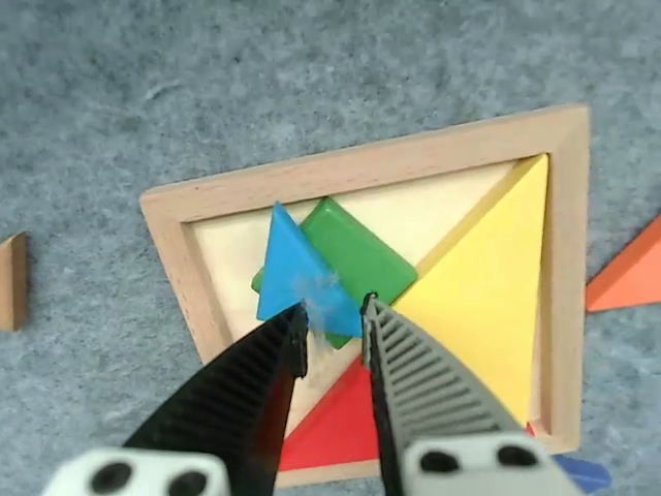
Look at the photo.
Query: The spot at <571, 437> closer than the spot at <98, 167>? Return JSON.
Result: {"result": false}
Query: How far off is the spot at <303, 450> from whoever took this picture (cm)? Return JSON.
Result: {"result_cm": 17}
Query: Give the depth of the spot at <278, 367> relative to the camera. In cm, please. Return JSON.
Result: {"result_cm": 11}
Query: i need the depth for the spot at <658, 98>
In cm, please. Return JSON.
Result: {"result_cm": 12}
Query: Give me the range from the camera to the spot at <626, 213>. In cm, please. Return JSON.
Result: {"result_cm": 14}
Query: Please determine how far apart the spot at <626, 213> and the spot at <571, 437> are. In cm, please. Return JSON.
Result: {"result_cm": 8}
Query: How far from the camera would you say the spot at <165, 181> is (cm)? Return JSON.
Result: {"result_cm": 14}
